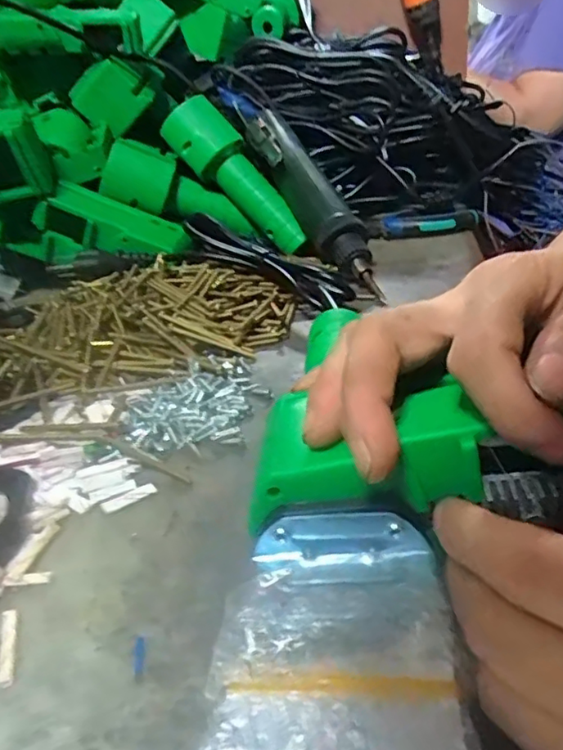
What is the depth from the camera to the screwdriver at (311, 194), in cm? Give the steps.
Edge pixels: (238, 107), (385, 304)
Actual span across the line of sight ≈ 20.9 cm
Span in pixels = √((385 − 238)² + (304 − 107)²) = 246 px
Focal length ≈ 590 px
Distance from the camera = focal length × actual span ÷ span in pixels = 590 × 20.9 ÷ 246 = 50.1 cm
